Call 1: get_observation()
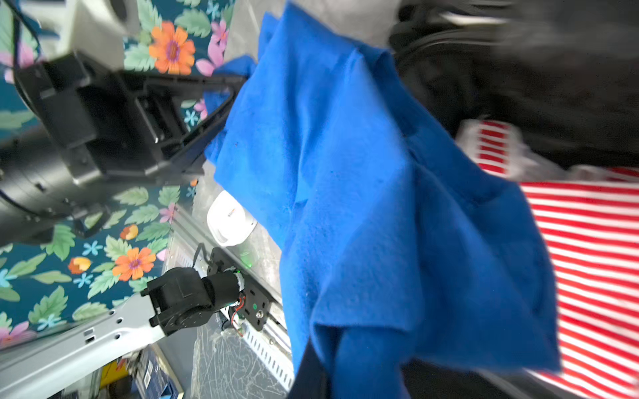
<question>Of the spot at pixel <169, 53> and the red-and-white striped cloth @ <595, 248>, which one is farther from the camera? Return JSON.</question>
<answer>{"result": "spot at pixel <169, 53>"}</answer>
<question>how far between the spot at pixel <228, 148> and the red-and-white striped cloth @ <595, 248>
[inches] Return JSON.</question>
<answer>{"result_in": 11.2}</answer>
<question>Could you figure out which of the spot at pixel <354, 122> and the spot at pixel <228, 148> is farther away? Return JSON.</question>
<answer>{"result": "spot at pixel <228, 148>"}</answer>
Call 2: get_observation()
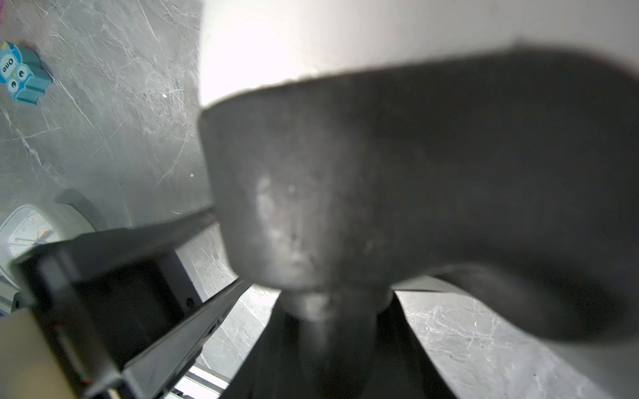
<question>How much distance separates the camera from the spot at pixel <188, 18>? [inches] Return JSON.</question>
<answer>{"result_in": 11.2}</answer>
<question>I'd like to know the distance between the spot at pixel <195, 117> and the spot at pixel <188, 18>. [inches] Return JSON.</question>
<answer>{"result_in": 4.6}</answer>
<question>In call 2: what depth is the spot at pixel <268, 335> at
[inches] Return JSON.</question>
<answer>{"result_in": 2.5}</answer>
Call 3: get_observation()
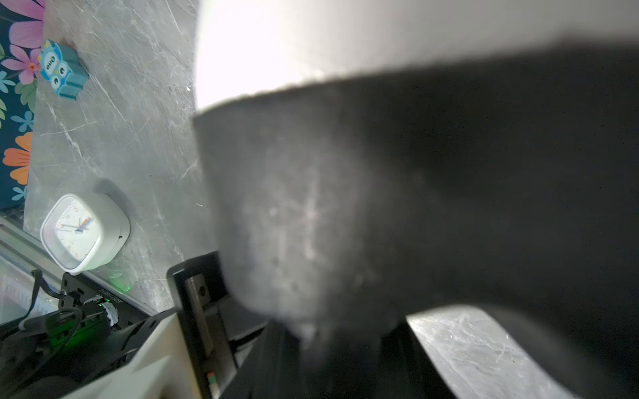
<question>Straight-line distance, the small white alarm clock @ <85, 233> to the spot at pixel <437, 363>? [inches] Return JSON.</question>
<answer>{"result_in": 18.6}</answer>
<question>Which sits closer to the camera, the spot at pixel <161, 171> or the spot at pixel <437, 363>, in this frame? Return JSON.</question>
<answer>{"result": "spot at pixel <437, 363>"}</answer>
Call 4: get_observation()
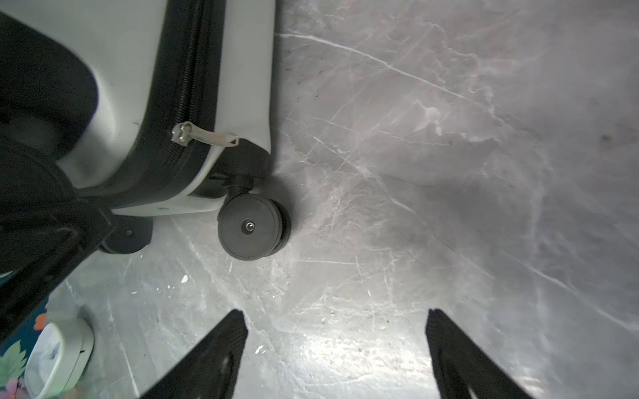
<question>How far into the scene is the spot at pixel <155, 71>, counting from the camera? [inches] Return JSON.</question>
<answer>{"result_in": 5.1}</answer>
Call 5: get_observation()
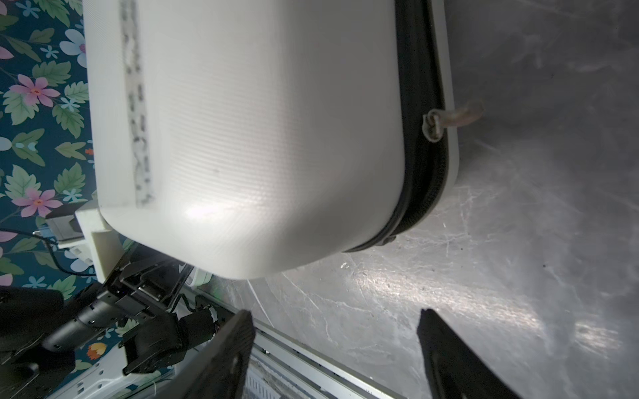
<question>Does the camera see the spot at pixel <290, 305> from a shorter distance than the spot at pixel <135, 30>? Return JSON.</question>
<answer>{"result": false}</answer>
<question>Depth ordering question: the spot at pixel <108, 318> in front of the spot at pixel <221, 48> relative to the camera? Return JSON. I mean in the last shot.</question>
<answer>{"result": false}</answer>
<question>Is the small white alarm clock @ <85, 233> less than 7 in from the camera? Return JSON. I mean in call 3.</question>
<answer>{"result": false}</answer>
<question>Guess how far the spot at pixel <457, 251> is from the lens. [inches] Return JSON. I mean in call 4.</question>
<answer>{"result_in": 6.6}</answer>
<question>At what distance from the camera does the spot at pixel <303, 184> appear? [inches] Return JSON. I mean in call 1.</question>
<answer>{"result_in": 5.5}</answer>
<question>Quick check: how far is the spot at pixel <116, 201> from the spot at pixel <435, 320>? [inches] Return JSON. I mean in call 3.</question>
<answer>{"result_in": 18.2}</answer>
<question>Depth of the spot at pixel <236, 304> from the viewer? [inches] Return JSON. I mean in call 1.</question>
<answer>{"result_in": 17.5}</answer>
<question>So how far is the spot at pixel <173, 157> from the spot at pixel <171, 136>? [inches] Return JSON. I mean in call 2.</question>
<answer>{"result_in": 1.0}</answer>
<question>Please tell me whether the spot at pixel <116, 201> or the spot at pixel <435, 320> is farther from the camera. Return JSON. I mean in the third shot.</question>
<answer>{"result": "spot at pixel <116, 201>"}</answer>
